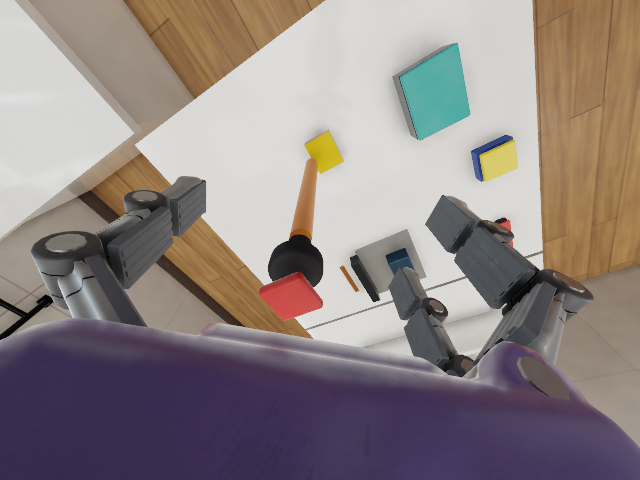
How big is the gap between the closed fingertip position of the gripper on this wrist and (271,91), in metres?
0.356

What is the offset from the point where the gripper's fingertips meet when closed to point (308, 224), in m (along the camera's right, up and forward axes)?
(-0.008, 0.004, 0.087)

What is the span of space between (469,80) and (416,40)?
10.9 cm

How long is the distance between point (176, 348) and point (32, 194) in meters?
1.261

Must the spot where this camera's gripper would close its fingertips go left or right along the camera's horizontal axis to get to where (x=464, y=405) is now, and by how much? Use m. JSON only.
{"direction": "right", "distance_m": 0.022}

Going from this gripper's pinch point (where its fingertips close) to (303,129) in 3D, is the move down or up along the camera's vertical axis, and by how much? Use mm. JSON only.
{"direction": "up", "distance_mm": 189}

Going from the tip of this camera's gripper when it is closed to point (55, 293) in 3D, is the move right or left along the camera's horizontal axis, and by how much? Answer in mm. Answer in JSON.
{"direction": "left", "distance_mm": 77}

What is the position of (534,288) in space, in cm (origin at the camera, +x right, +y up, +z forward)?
(6.7, -1.5, 7.5)

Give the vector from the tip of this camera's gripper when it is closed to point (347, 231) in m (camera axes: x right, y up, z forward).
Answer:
(0.066, 0.009, 0.405)

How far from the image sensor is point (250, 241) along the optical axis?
0.572 m

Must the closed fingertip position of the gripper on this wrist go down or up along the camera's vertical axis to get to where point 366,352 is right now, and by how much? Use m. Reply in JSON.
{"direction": "down", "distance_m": 0.031}

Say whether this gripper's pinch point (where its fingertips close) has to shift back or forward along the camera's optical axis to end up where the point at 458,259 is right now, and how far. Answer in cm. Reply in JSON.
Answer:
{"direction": "back", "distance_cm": 3.5}

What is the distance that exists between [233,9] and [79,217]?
131.3cm

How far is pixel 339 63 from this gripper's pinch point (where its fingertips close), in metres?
0.355

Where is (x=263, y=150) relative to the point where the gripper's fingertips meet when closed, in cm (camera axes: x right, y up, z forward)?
(-10.4, 15.9, 30.7)

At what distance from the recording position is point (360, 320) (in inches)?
28.73

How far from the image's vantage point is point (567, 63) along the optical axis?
1040 millimetres

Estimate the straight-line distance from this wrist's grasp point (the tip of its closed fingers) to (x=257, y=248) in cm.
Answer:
46.3

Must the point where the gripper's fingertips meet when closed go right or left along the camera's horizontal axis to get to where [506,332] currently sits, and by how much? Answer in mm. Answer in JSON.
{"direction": "right", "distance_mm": 50}

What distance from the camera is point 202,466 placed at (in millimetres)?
20
